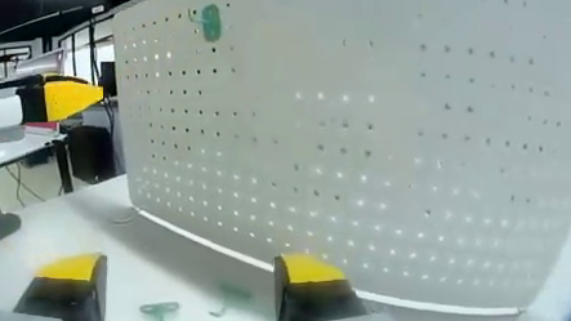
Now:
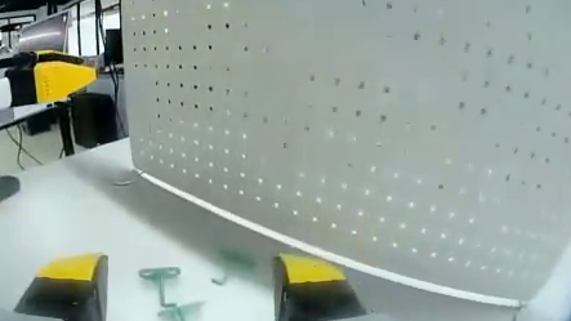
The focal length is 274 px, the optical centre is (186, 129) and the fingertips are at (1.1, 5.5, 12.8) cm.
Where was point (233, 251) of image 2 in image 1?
[231, 284]
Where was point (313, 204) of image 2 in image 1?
[305, 237]
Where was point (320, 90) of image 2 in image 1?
[306, 129]
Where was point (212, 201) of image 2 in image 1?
[210, 238]
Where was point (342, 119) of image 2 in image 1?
[328, 156]
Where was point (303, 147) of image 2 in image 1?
[292, 184]
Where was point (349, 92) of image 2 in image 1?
[334, 130]
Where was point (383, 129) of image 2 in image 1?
[368, 164]
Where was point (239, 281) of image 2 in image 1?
[236, 312]
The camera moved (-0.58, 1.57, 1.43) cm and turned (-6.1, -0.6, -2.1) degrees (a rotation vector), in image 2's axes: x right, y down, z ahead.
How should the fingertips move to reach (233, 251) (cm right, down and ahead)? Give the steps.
Match in image 1: (231, 284)
Lens distortion: too large to triangulate
Depth by eye ≈ 30.4 cm
Right of the camera ≈ 5.6 cm
Down from the camera ≈ 14.7 cm
Offset = (right, down, depth) - fingertips = (5.6, 14.7, 30.4) - (1.1, 5.5, 12.8) = (4.5, 9.2, 17.6) cm
Between the fingers? no
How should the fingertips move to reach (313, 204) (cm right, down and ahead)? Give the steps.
Match in image 1: (305, 237)
Lens distortion: significant, but it mostly cancels in the depth
Corrected for the turn = (305, 237) rotated by (6.1, 0.6, 2.1) degrees = (301, 209)
Disparity in x = 301 - 313 = -12 px
Pixels from centre = 301 - 186 = 115 px
Depth = (focal length * move right - pixels from centre * move ahead) / disparity = (274 * (-0.58) - 115 * 1.43) / (-12) = (-158.92 - 164.45) / (-12) = -323.37 / (-12) = 26.9 cm
Right of the camera ≈ 13.9 cm
Down from the camera ≈ 8.2 cm
Offset = (right, down, depth) - fingertips = (13.9, 8.2, 26.9) - (1.1, 5.5, 12.8) = (12.8, 2.7, 14.1) cm
Between the fingers? no
